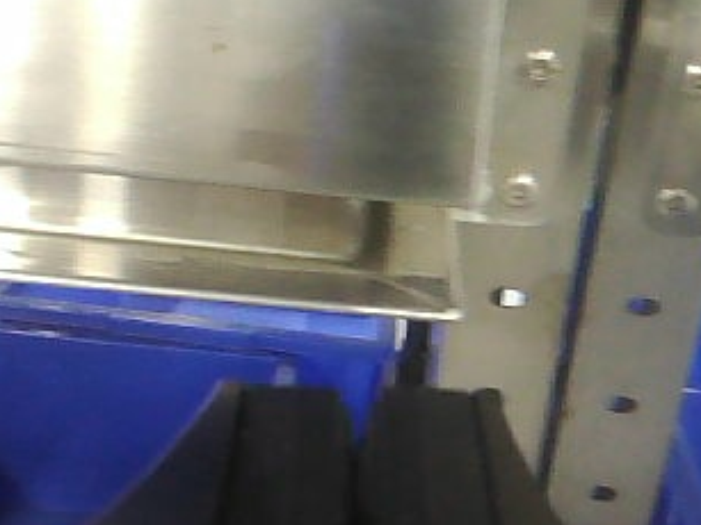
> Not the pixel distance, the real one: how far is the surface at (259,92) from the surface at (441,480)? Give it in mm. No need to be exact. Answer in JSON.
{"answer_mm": 168}
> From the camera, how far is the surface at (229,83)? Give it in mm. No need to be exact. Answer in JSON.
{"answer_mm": 256}
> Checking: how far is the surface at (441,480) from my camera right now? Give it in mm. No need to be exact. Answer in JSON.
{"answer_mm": 102}
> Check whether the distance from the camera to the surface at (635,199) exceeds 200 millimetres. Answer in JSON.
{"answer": true}
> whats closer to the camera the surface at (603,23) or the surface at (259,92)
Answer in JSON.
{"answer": "surface at (259,92)"}
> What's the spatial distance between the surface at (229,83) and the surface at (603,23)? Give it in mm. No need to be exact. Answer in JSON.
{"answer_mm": 177}
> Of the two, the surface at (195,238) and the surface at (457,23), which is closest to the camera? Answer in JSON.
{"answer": "surface at (457,23)"}
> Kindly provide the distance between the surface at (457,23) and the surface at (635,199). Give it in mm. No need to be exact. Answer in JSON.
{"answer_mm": 194}
